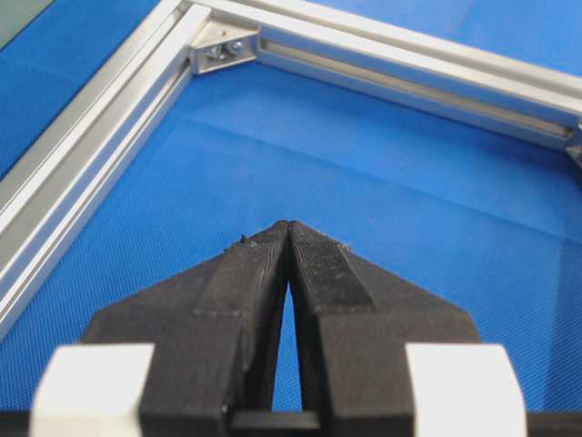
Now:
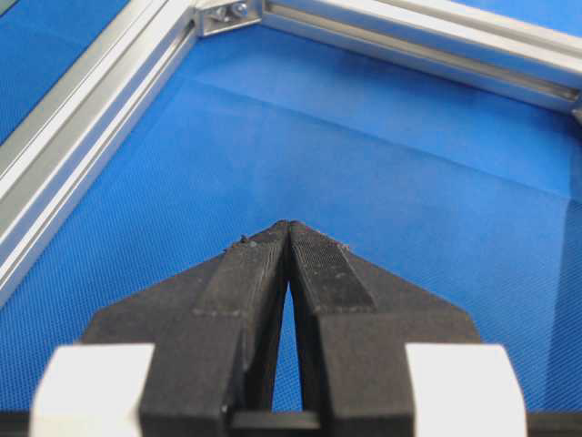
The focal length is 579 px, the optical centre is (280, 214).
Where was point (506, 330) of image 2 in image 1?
hidden
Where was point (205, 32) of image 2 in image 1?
[200, 70]
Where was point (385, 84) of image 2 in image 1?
[379, 121]
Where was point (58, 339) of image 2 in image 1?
hidden
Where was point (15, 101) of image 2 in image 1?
[11, 137]
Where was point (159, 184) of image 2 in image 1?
[153, 221]
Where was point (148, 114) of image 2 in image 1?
[144, 150]
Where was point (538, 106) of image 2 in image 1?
[532, 144]
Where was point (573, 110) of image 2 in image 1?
[567, 148]
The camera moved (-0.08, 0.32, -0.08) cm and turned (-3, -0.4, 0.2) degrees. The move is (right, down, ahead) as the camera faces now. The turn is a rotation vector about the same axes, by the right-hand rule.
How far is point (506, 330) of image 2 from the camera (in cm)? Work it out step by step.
Match in image 1: hidden, so can't triangulate
Estimated depth: about 23.8 cm
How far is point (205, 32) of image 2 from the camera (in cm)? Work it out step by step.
Match in image 1: (200, 70)
Lens distortion: small
With the camera's turn undone = (200, 70) rotated by (3, 0.4, -0.2) degrees = (202, 38)
Parallax in y = 38 - 32 = 6 px, too small to triangulate
Estimated depth: about 32.6 cm
